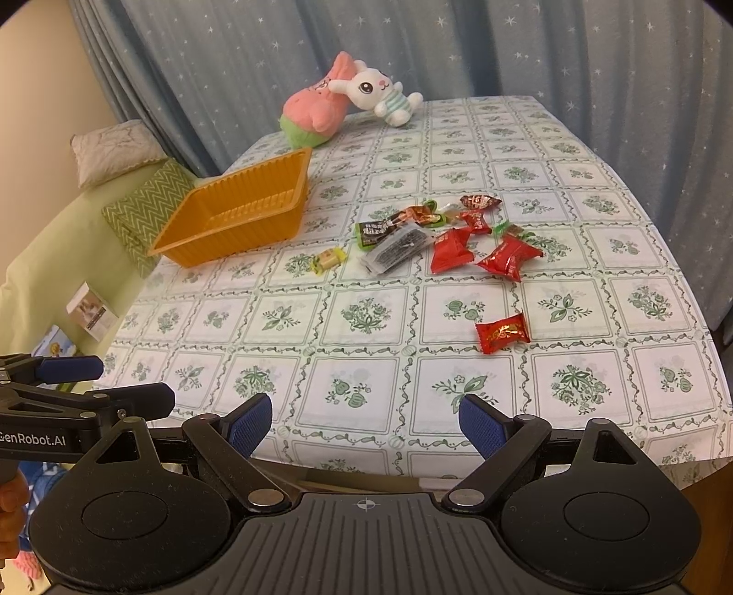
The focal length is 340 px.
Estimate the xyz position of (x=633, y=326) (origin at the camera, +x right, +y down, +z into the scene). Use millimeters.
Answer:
(254, 9, 252)

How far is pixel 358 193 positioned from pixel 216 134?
1.164m

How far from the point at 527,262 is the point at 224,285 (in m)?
0.393

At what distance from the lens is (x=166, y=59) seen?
952 millimetres

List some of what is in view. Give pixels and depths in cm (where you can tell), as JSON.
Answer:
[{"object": "clear dark packet", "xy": [396, 250]}, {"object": "empty orange plastic tray", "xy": [238, 215]}, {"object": "yellow candy", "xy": [328, 260], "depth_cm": 41.2}]

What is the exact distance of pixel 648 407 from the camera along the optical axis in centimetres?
20.3

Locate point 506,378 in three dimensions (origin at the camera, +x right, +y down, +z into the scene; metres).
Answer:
(0.117, 0.052, 0.266)

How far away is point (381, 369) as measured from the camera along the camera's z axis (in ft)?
1.004

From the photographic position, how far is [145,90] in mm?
1051

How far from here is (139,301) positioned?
504mm

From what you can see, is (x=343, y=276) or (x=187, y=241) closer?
(x=343, y=276)

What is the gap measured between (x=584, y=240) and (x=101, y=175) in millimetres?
1630

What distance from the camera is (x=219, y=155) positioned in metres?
1.360

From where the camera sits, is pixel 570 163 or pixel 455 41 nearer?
pixel 570 163

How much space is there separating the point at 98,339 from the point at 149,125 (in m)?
1.014

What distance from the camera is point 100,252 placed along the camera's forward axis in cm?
110.1

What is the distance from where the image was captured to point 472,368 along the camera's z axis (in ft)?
0.921

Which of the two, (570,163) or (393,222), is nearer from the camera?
(393,222)
